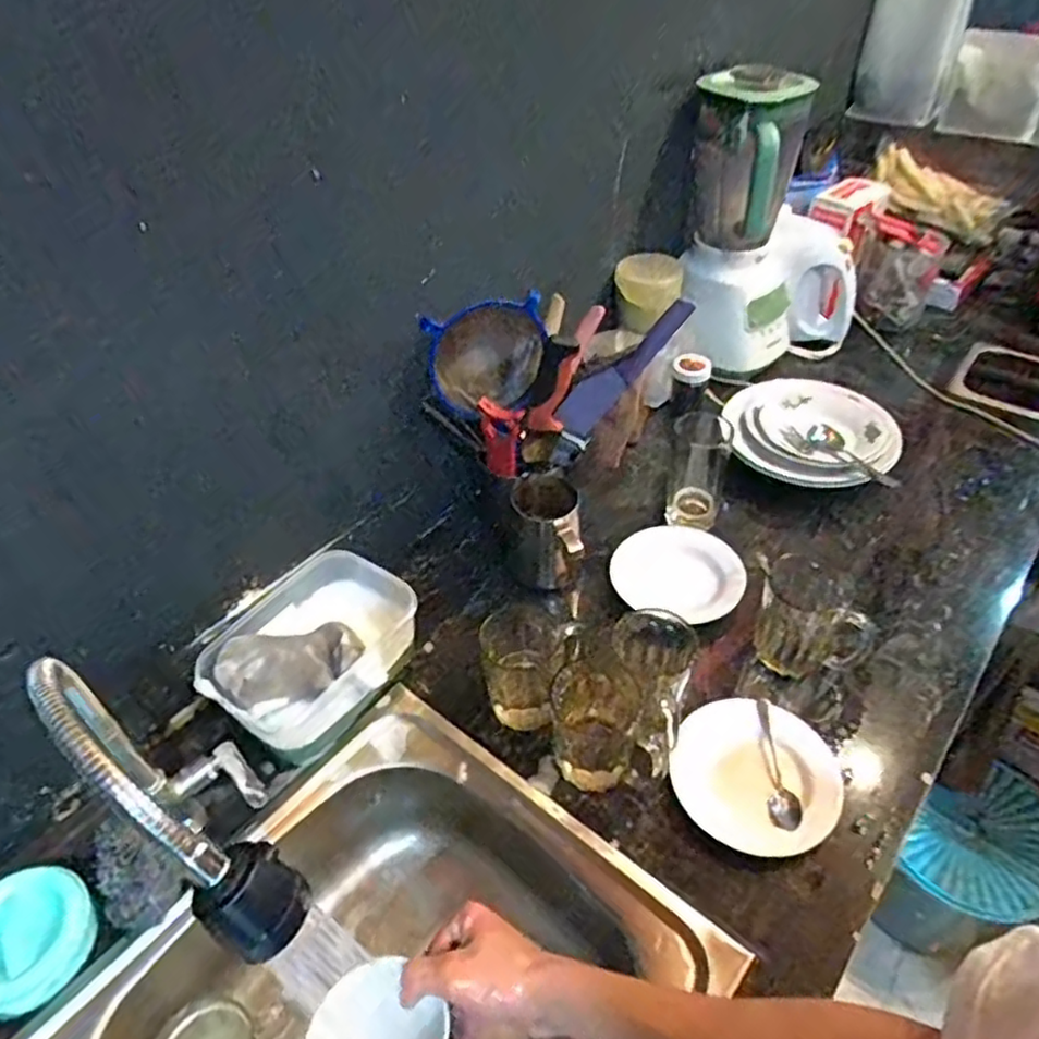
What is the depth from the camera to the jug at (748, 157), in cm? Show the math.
Edge pixels: (765, 64), (714, 248)
Physical span across the view ≈ 25.4 cm
Span in pixels = √((765 − 714)² + (248 − 64)²) = 191 px
Focal length ≈ 740 px
Depth = focal length × physical span ÷ span in pixels = 740 × 25.4 ÷ 191 = 98.4 cm
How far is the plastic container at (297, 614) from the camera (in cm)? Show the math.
Edge pixels: (386, 570), (245, 730)
Physical span across the view ≈ 21.4 cm
Span in pixels = √((386 − 245)² + (730 − 570)²) = 213 px
Depth = focal length × physical span ÷ span in pixels = 740 × 21.4 ÷ 213 = 74.3 cm
